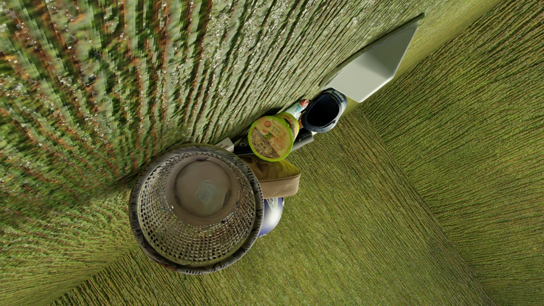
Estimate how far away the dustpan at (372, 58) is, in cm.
101.6
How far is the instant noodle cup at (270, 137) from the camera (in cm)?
96.8
